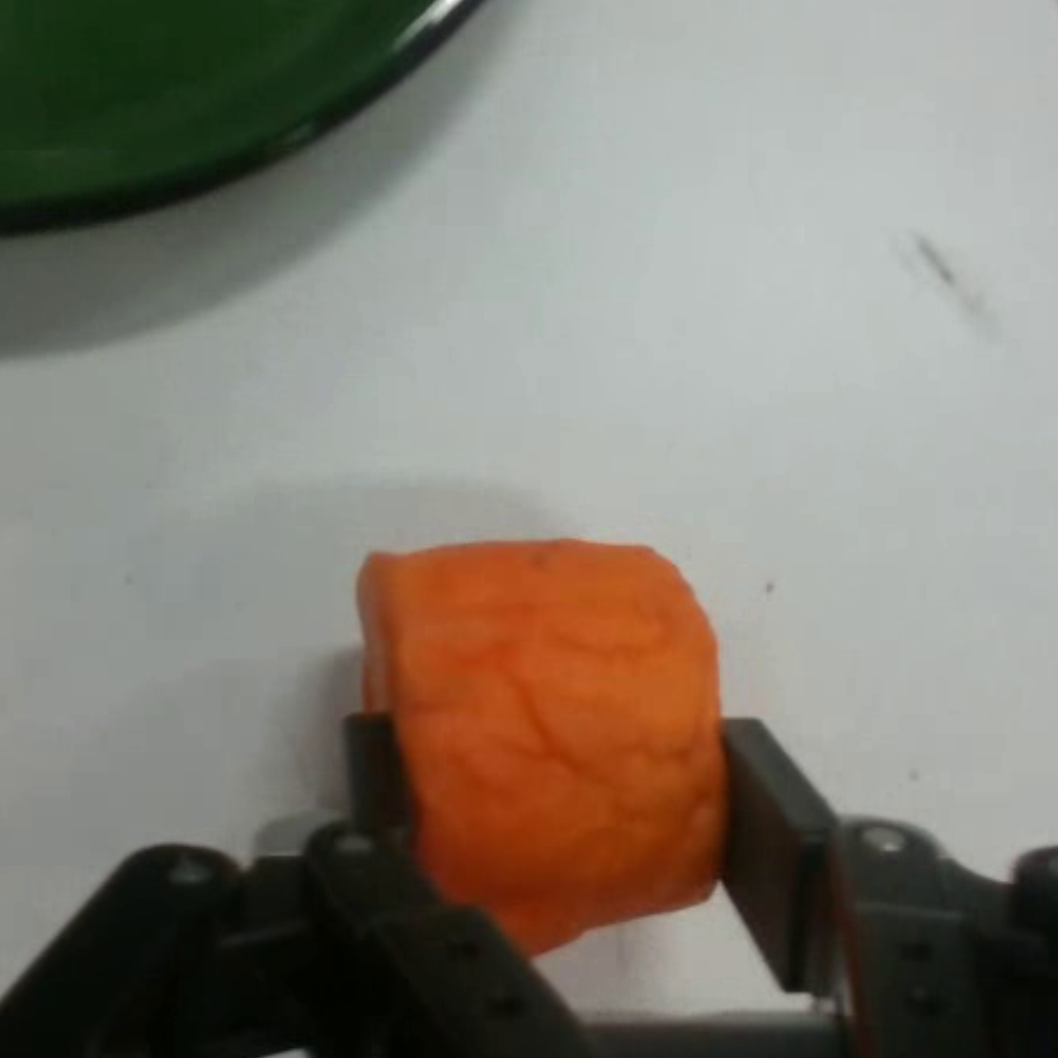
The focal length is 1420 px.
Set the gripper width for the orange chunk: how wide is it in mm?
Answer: 38
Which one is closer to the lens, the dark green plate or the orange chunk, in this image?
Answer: orange chunk
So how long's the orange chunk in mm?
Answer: 54
